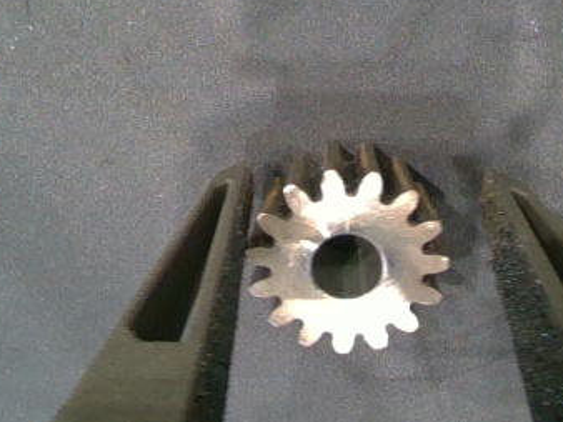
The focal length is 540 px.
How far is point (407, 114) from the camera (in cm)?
12.1
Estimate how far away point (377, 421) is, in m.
0.152
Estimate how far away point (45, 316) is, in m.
0.141
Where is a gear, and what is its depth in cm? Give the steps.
Position in the image: (352, 267)
Opposite edges: (258, 226), (443, 270)
Apparent size = √((443 − 258)² + (270 − 226)²) = 190 px
Physical size ≈ 3.8 cm
Depth = focal length × physical size ÷ apparent size = 540 × 3.8 ÷ 190 = 10.8 cm
